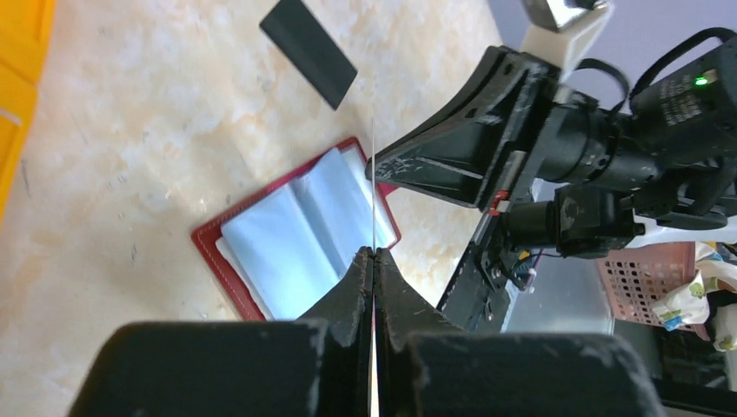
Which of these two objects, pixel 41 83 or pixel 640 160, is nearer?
pixel 41 83

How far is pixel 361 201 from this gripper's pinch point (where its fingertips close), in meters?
0.164

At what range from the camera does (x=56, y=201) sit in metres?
0.175

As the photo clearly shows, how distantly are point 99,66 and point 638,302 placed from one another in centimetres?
99.9

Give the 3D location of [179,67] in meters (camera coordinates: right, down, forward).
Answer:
(-0.117, -0.085, 0.224)

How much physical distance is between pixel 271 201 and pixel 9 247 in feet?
0.424

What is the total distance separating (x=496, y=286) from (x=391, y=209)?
0.673 feet

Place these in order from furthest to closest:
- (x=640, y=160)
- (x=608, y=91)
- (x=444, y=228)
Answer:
(x=608, y=91), (x=444, y=228), (x=640, y=160)

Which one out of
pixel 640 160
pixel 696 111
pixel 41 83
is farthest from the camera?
pixel 640 160

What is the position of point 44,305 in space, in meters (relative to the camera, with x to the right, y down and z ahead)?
(-0.150, 0.044, 0.169)

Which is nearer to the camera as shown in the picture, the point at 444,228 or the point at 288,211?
the point at 288,211

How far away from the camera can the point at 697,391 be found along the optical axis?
352.0 centimetres

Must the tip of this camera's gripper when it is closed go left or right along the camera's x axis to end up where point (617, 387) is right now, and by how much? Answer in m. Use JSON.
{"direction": "right", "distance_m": 0.019}

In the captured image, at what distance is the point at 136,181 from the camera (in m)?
0.200

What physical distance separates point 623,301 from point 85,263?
3.223 ft

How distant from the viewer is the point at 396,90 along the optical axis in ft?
1.241

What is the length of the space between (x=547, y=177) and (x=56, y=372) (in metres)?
0.298

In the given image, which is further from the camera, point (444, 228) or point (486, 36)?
point (486, 36)

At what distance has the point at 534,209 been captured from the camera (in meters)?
0.475

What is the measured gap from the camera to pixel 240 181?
24.5 centimetres

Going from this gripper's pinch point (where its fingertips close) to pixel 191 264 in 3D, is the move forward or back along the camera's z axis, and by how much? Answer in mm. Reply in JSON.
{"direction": "forward", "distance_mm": 68}

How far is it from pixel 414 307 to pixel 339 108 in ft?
0.842

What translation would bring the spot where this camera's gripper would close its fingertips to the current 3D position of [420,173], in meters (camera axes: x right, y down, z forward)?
(0.032, -0.044, 0.112)

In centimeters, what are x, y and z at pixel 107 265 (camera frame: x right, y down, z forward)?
(-13.5, 2.9, 18.7)

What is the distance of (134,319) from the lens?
0.194m

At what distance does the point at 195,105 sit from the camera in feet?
0.749

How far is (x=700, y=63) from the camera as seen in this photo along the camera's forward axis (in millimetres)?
202
